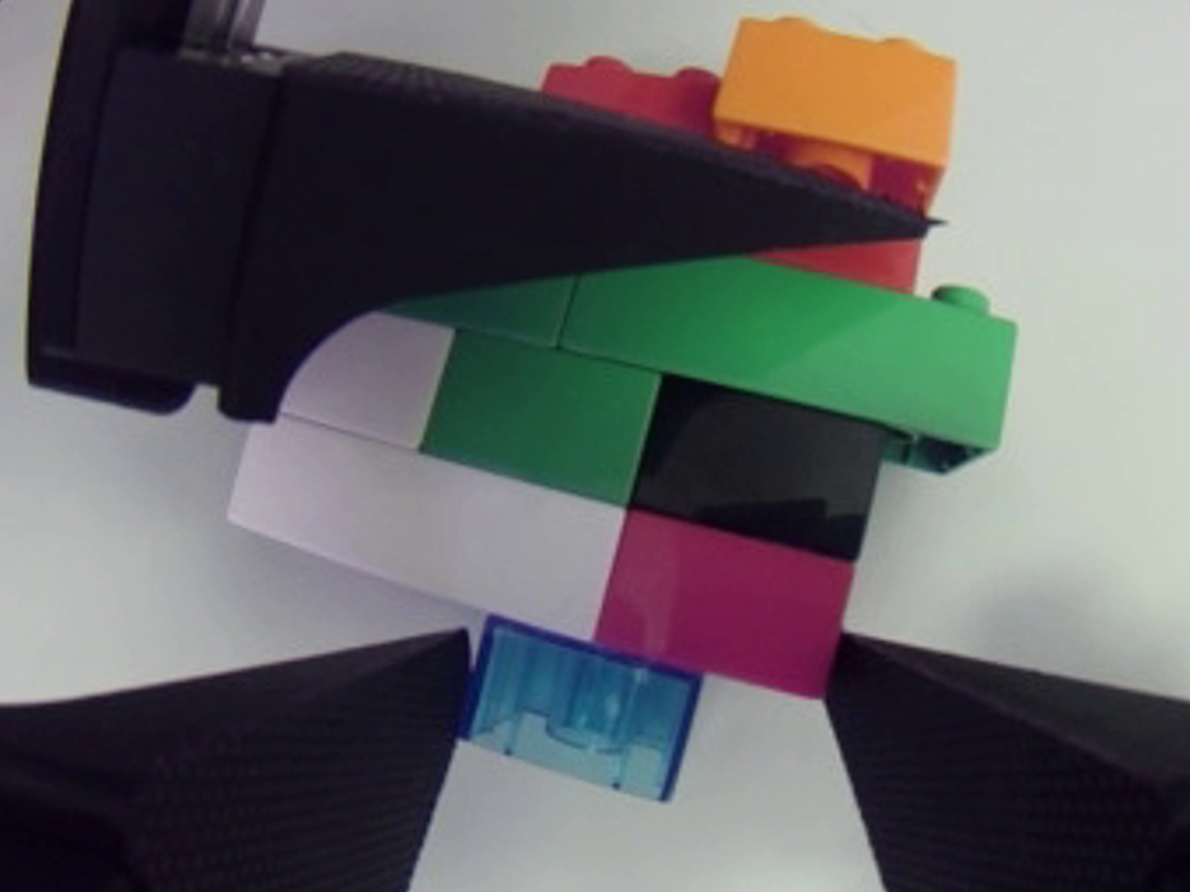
the green brick @ (537,407) depth estimate ... 11.9 centimetres.
est. length of the green brick @ (537,407) ... 3.2 centimetres.
the green brick @ (537,407) physical width ... 2.0 centimetres.
